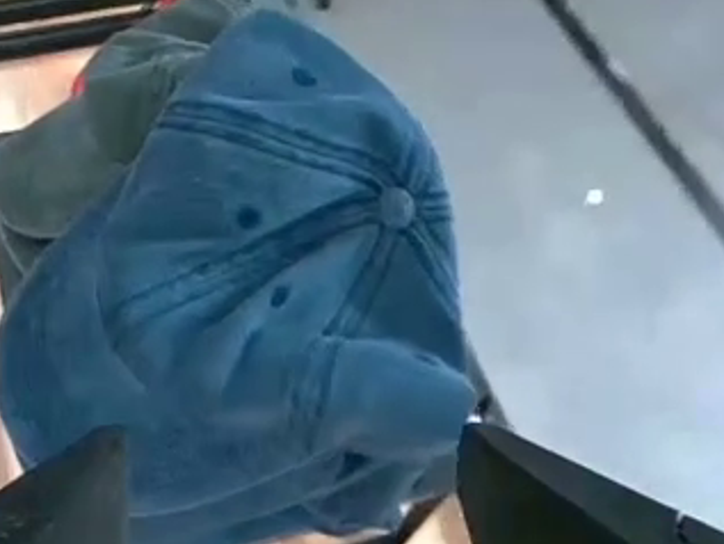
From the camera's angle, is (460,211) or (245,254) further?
(460,211)

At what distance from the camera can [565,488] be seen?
8.5 cm

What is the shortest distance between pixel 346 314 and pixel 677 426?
1.52 m

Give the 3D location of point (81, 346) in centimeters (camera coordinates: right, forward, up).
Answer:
(-12.4, 31.3, -3.3)

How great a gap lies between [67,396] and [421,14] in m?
2.15

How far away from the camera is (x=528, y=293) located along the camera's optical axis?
5.805ft

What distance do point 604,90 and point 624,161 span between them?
26.3 cm

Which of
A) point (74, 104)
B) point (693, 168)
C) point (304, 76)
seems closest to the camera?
point (304, 76)

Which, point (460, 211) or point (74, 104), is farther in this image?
point (460, 211)

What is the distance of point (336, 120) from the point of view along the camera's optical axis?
30.2cm

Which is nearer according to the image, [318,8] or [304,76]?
[304,76]

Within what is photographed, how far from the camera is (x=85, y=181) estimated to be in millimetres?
386

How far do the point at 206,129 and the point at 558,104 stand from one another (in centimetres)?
200.0

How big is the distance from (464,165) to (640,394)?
26.99 inches

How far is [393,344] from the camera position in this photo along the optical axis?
0.30 m

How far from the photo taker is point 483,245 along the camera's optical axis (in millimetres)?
1823

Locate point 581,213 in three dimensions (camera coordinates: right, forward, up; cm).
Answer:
(52.5, 194.3, 13.8)

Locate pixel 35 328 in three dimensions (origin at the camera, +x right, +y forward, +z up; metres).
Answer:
(-0.152, 0.325, -0.026)

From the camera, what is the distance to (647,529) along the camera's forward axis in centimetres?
7.6

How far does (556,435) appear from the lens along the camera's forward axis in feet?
5.17

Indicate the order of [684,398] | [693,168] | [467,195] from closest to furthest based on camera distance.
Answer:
[684,398] → [467,195] → [693,168]

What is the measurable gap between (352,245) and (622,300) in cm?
161.3

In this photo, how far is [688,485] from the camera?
157.6 centimetres
